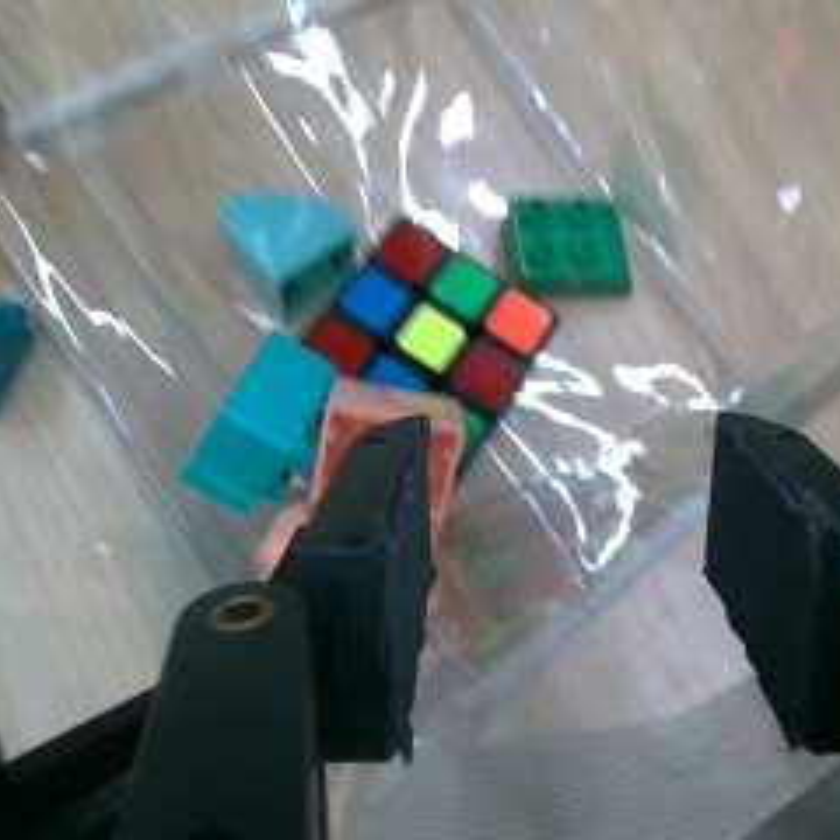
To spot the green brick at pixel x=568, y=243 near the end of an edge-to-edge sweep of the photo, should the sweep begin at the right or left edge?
Left.
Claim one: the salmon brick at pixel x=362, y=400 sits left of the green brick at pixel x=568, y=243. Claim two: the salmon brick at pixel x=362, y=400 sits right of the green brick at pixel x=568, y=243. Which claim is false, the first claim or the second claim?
The second claim.
